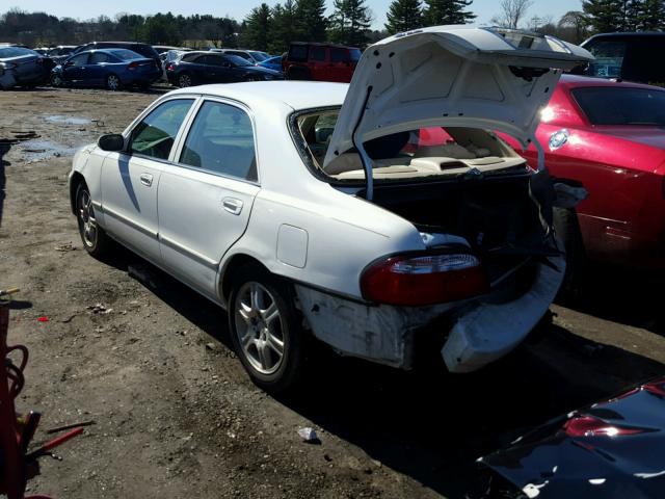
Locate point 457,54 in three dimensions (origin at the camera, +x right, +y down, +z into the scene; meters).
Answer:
(0.57, -0.89, 2.78)

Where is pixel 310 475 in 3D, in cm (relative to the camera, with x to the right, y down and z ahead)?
(-10, 102, 273)

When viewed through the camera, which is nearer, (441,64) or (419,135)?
(441,64)

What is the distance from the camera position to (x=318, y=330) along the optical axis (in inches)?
116

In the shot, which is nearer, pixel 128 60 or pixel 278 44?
pixel 128 60

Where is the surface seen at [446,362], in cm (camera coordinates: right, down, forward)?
(50, 50, 268)

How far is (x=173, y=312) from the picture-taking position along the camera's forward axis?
4.35 metres

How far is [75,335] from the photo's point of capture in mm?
3971

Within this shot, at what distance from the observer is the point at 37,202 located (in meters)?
7.09

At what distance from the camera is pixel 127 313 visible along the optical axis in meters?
4.31

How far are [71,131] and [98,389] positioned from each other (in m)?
10.5

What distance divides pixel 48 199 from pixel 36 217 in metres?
0.86

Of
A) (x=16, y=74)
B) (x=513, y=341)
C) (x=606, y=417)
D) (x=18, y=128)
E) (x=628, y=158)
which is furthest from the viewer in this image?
(x=16, y=74)

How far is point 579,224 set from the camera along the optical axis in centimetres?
447

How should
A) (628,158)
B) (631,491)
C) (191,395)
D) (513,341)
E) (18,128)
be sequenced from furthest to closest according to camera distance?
(18,128) > (628,158) > (191,395) > (513,341) > (631,491)

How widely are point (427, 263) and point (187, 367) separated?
1741mm

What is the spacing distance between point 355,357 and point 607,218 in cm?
245

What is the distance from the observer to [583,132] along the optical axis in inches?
185

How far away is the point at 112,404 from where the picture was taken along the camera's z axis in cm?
322

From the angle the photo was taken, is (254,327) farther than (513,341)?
Yes

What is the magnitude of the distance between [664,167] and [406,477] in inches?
110

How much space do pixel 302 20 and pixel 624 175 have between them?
200 feet

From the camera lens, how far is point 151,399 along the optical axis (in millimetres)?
3273
